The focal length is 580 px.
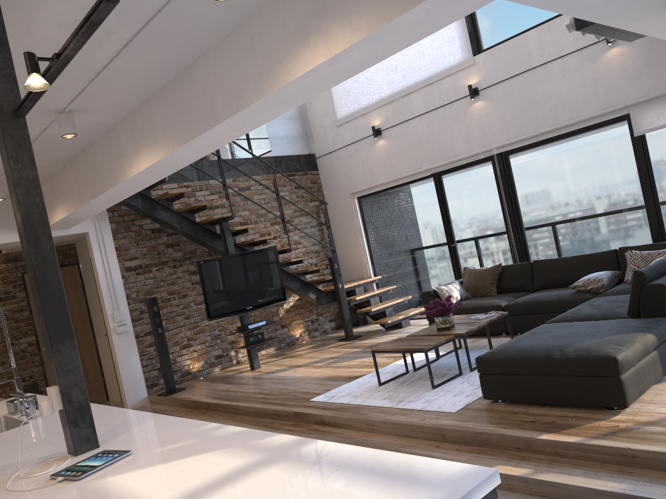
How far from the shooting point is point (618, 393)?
11.1ft

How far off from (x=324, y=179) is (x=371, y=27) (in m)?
7.05

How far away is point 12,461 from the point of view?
2487 millimetres

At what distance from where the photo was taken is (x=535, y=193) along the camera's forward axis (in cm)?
705

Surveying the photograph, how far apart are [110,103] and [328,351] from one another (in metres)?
4.47

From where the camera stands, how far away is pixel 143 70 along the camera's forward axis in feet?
11.9

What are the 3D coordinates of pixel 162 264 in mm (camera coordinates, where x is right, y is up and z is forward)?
(-2263, -85, 7645)

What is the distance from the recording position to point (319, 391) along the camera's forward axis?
18.2 feet

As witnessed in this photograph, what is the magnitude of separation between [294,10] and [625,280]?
4349 millimetres

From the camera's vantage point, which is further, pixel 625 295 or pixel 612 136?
pixel 612 136

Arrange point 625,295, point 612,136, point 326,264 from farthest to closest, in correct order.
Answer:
point 326,264, point 612,136, point 625,295

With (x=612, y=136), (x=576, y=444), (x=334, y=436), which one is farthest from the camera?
(x=612, y=136)

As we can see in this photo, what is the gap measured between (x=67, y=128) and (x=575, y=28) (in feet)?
12.1

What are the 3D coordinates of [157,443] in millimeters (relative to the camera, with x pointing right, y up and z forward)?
(-690, -729, 2270)

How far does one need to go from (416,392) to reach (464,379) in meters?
0.44

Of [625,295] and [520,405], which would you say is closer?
[520,405]

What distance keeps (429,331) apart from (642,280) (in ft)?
6.29

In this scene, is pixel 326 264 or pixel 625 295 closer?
pixel 625 295

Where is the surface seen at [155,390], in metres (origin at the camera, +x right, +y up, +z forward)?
(-2.26, -1.69, 7.36)

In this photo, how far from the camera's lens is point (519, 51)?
22.3 ft

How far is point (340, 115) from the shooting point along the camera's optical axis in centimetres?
910

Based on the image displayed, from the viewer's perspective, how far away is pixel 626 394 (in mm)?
3370

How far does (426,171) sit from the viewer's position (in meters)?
8.07
